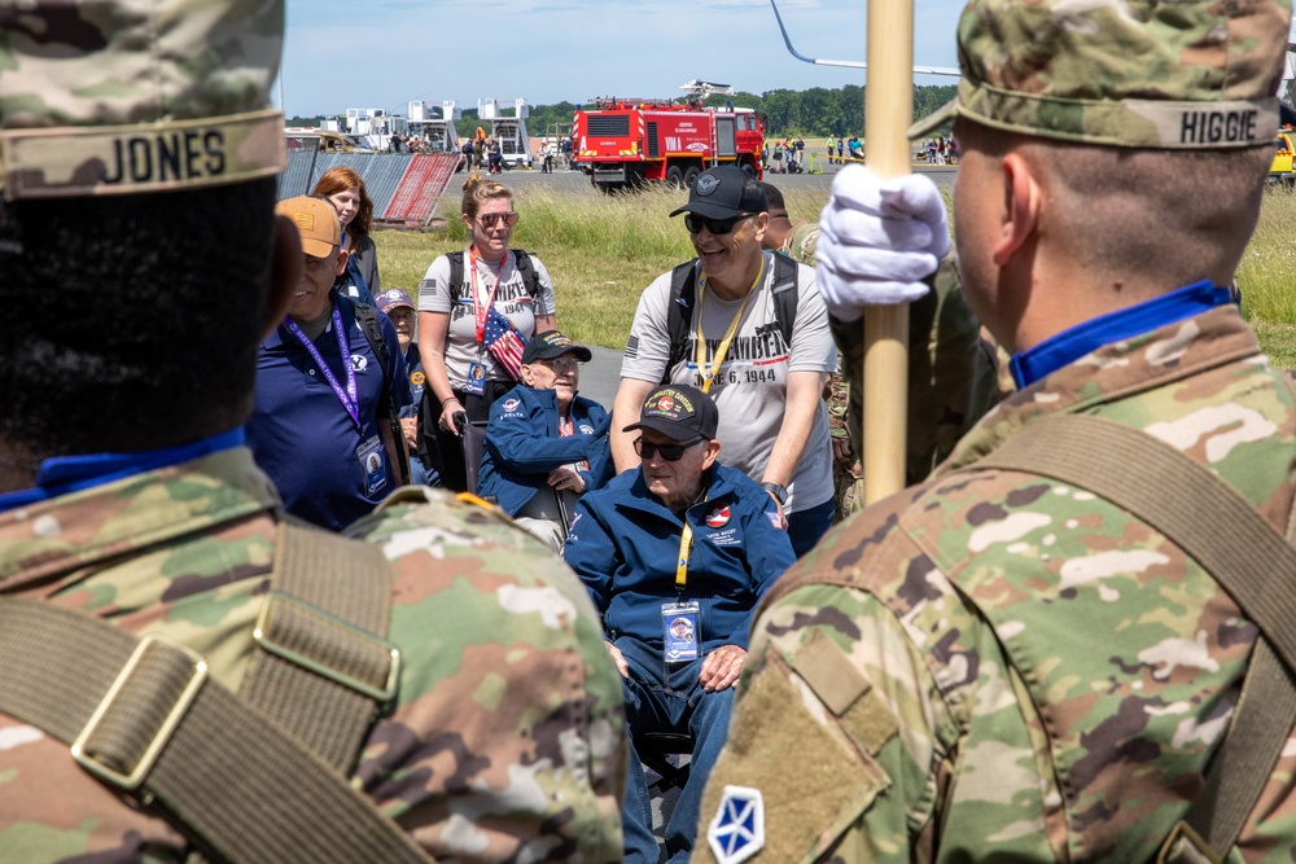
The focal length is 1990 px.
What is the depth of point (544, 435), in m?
5.39
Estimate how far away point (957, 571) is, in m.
2.62
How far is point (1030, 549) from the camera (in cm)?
261.9
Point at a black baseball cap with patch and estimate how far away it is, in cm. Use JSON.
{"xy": [678, 413], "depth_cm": 464.6}
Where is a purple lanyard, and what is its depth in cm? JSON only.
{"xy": [325, 371], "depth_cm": 458.7}
